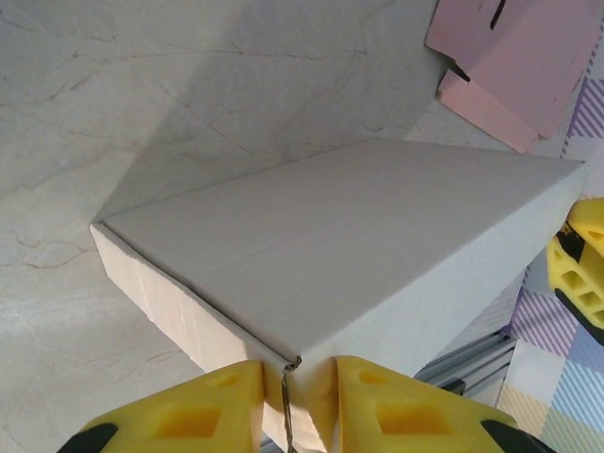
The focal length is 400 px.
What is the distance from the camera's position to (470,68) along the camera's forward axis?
1.084 feet

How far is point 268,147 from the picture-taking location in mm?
226

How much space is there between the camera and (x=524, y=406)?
27.42 inches

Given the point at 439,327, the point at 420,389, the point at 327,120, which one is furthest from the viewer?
the point at 327,120

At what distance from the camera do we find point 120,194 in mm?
176

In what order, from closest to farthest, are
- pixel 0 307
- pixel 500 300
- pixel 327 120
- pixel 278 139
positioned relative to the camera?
pixel 0 307
pixel 278 139
pixel 327 120
pixel 500 300

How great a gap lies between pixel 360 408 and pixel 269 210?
0.348 feet

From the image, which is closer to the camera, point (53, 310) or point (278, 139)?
point (53, 310)

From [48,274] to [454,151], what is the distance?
21.2 centimetres

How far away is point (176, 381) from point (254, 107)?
0.158m

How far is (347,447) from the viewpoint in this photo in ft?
0.216

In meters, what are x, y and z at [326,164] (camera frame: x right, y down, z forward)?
(0.013, -0.035, 0.227)

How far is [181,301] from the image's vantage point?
0.377ft

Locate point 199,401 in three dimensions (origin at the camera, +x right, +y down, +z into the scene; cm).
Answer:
(-1.8, 3.1, 7.0)

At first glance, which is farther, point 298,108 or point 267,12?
point 298,108

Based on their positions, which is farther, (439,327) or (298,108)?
(298,108)

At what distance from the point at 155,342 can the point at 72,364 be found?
0.131ft

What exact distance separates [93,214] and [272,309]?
0.113m

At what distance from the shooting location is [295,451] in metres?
0.094

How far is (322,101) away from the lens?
0.244 metres

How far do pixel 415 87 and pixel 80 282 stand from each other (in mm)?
260

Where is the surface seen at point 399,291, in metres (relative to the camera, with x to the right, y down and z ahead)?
(0.025, 0.017, 0.105)

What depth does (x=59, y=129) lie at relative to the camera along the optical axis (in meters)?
0.154
